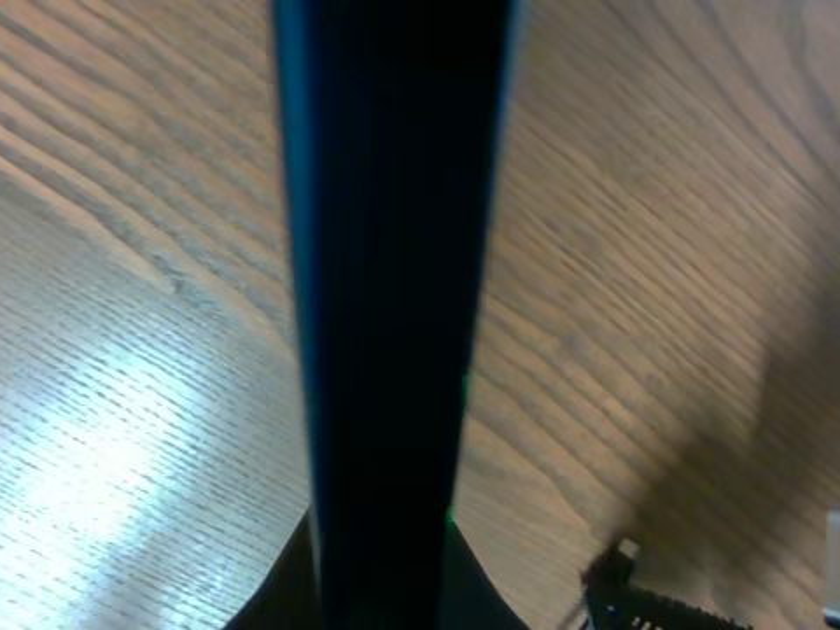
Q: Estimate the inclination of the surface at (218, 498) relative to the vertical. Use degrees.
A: 90
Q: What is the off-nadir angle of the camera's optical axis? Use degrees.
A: 15
